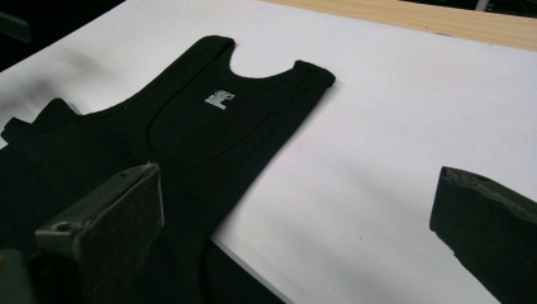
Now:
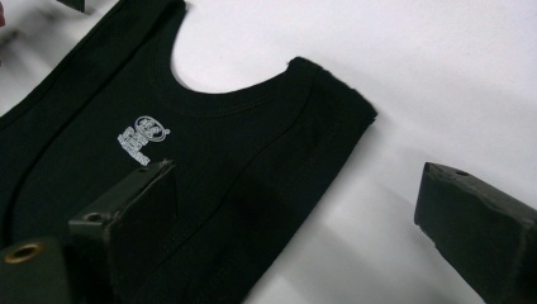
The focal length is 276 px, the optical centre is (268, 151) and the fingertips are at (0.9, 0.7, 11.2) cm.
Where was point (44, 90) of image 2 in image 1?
[155, 84]
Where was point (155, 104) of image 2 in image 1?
[224, 85]
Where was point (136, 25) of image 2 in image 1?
[207, 52]
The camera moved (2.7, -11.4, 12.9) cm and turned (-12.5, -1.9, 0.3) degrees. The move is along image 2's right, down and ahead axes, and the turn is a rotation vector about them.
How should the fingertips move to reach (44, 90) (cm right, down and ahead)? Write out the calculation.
In image 1: (155, 84)
Lens distortion: small
Corrected for the turn = (155, 84) rotated by (12.5, 1.9, -0.3) degrees = (156, 18)
Disparity in x = 156 - 44 = 112 px
Pixels from centre = 156 - 268 = -112 px
Depth = (focal length × move right - pixels from centre × move ahead) / disparity = (276 × 2.7 - (-112) × 12.9) / 112 = (745.2 - (-1444.8)) / 112 = 2190 / 112 = 19.6 cm
Right of the camera = (x - centre x) × depth / focal length = (44 - 268) × 19.6 / 276 = -15.9 cm
Down from the camera = (y - centre y) × depth / focal length = (90 - 151) × 19.6 / 276 = -4.3 cm
From the fingertips = (right, down, depth) - fingertips = (-15.9, -4.3, 19.6) - (0.9, 0.7, 11.2) = (-16.8, -5.0, 8.4) cm
Between the fingers? no
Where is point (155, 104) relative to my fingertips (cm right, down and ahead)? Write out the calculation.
In image 1: (224, 85)
Lens distortion: small
Corrected for the turn = (224, 85) rotated by (12.5, 1.9, -0.3) degrees = (230, 17)
Disparity in y = 17 - 104 = -87 px
Pixels from centre = 17 - 151 = -134 px
Depth = (focal length × move down - pixels from centre × move ahead) / disparity = (276 × (-11.4) - (-134) × 12.9) / (-87) = (-3146.4 - (-1728.6)) / (-87) = -1417.8 / (-87) = 16.3 cm
Right of the camera = (x - centre x) × depth / focal length = (155 - 268) × 16.3 / 276 = -6.7 cm
Down from the camera = (y - centre y) × depth / focal length = (104 - 151) × 16.3 / 276 = -2.8 cm
From the fingertips = (right, down, depth) - fingertips = (-6.7, -2.8, 16.3) - (0.9, 0.7, 11.2) = (-7.6, -3.5, 5.1) cm
Between the fingers? no
